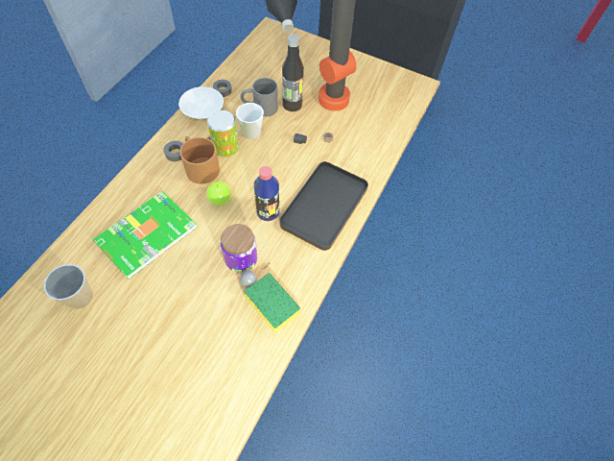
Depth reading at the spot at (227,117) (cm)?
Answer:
120 cm.
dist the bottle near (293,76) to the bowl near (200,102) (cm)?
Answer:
30 cm.
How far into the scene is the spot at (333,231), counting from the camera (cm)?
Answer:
116 cm.
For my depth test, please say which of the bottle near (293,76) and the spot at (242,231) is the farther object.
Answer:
The bottle near (293,76).
